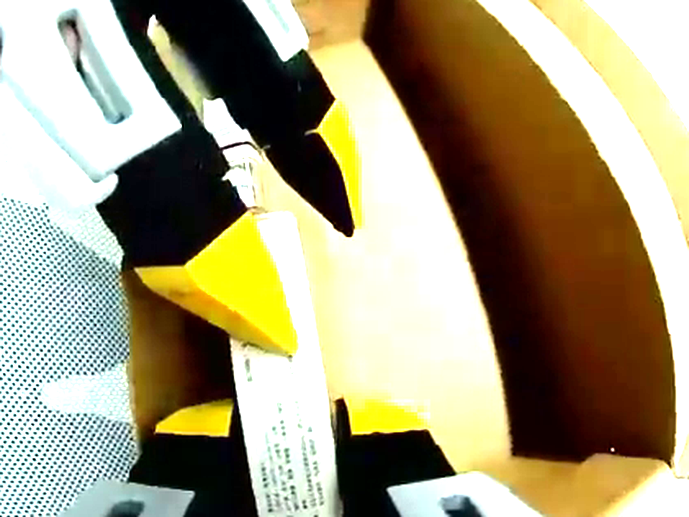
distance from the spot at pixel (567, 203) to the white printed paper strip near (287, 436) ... 12.3 cm
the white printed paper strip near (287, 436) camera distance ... 9.3 cm
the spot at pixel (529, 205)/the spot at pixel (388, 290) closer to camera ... The spot at pixel (529, 205)
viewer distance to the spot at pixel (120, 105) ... 4.8 cm
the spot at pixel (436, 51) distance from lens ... 16.4 cm
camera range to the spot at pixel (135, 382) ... 8.0 cm
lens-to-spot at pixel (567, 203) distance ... 10.7 cm
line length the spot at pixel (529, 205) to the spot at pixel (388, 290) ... 7.8 cm
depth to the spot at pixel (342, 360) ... 15.8 cm
